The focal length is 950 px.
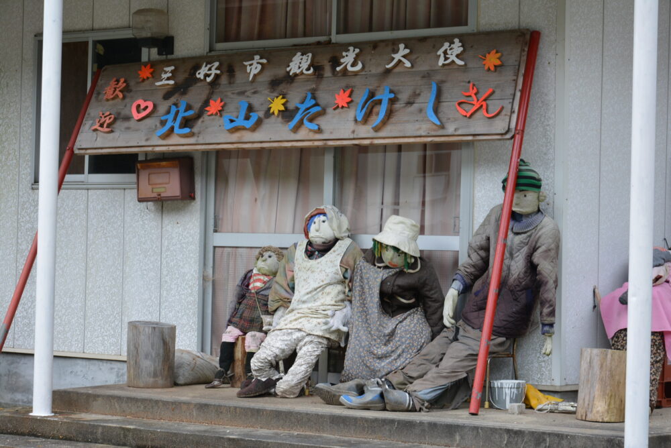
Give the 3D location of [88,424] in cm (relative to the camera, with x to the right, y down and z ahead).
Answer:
(-161, 131, 618)

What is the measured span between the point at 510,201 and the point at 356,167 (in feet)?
5.48

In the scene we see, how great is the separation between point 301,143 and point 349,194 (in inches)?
25.3

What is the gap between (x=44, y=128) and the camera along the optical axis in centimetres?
623

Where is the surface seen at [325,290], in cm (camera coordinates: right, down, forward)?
(-7, 47, 675)

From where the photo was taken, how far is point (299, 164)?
7.42 metres

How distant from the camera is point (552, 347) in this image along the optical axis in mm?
6289

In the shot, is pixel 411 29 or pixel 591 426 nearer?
pixel 591 426

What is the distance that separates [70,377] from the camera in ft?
26.6

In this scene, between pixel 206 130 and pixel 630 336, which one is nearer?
pixel 630 336

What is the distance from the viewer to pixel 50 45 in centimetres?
620

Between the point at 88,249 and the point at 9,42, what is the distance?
2.07 metres

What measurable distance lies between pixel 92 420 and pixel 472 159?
10.4 feet

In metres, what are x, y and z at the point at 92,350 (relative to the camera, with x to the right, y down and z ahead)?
(-2.06, 1.07, 8.02)

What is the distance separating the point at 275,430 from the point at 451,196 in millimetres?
2134

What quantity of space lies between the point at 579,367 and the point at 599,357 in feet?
2.57

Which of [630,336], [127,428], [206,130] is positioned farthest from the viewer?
[206,130]

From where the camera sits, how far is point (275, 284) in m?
7.02

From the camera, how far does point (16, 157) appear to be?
8.41m

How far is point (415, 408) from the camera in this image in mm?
5898

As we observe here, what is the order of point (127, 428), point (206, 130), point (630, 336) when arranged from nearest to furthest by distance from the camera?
point (630, 336)
point (127, 428)
point (206, 130)

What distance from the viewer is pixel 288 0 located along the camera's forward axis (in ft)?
24.8

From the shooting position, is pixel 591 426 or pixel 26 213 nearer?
pixel 591 426
